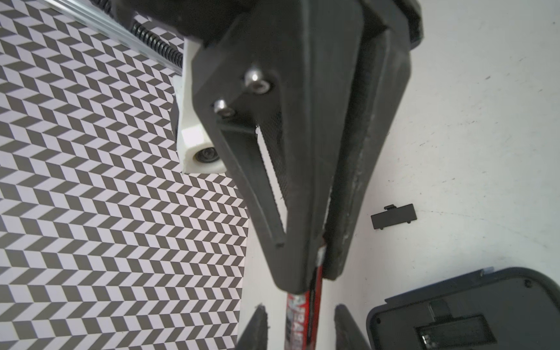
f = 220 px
**Question:** Say the depth of the battery at x=298, y=328. Use m. Tell me briefly.
**Answer:** The battery at x=298, y=328 lies at roughly 0.082 m from the camera.

**Question:** For this image, determine the depth of point x=46, y=213. Use m. Tell me briefly.
**Answer:** The estimated depth of point x=46, y=213 from the camera is 0.391 m.

**Question:** Which sits further from the lens, point x=497, y=160 or point x=375, y=62? Tell me briefly.
**Answer:** Of the two, point x=375, y=62 and point x=497, y=160, the farther is point x=497, y=160.

**Question:** Depth reading at point x=267, y=250 (m)? Tell me briefly.
**Answer:** Point x=267, y=250 sits 0.077 m from the camera.

**Question:** So how far away from us is point x=533, y=72 in this picture (m)? Tell me briefly.
**Answer:** Point x=533, y=72 has a depth from the camera of 0.183 m.

**Question:** what depth is point x=471, y=192 at
Use m. Tell me briefly.
**Answer:** The depth of point x=471, y=192 is 0.200 m.

**Question:** Estimate the distance that separates point x=471, y=192 and the battery at x=298, y=328. Use m. Tell me briefly.
**Answer:** From point x=471, y=192 to the battery at x=298, y=328 it is 0.210 m.

**Question:** How far is point x=216, y=348 from me, looking through this camera (m)? Tell me briefly.
**Answer:** The z-distance from the camera to point x=216, y=348 is 0.506 m.

